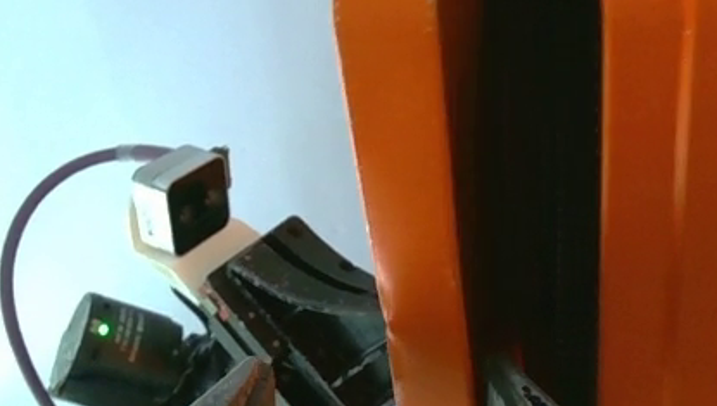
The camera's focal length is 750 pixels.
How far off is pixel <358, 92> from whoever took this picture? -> About 13 centimeters from the camera.
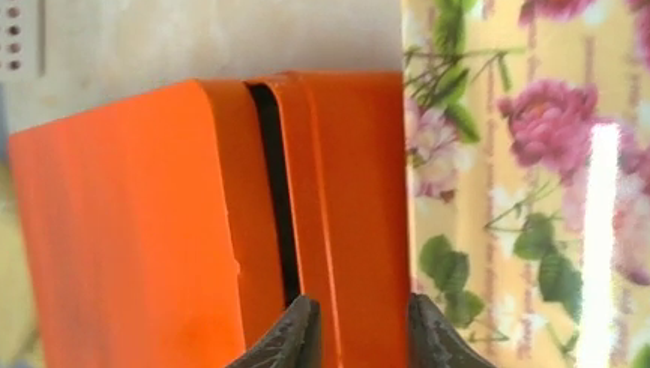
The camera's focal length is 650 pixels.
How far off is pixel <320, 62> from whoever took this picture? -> About 29 centimeters from the camera.
